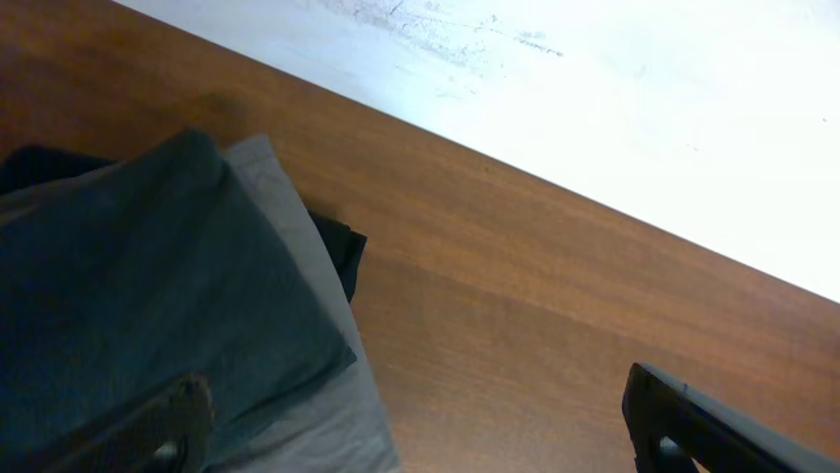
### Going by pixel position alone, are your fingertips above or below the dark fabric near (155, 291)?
The fingertips appear below the dark fabric near (155, 291) in the photo.

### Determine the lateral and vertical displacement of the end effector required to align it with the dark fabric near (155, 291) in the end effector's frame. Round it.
Move 15 cm to the left and 6 cm down.

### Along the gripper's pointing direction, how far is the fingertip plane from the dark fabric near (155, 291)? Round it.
13 cm more.

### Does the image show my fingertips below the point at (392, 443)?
No.

